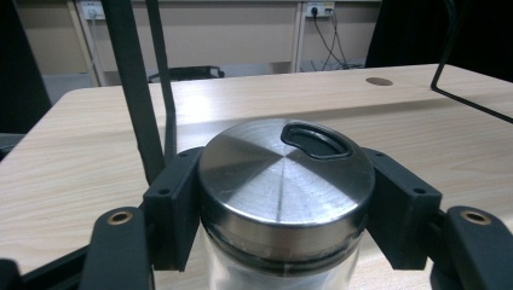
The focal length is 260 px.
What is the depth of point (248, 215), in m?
0.067
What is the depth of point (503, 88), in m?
0.445
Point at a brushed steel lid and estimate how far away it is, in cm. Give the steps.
Position in the image: (286, 172)
Endpoints: (202, 191), (370, 191)
Span in pixels = 370 - 202 = 168 px
Real span ≈ 4.9 cm
Distance from the camera = focal length * real span / span in pixels = 260 * 4.9 / 168 = 7.6 cm
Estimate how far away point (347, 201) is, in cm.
7.2
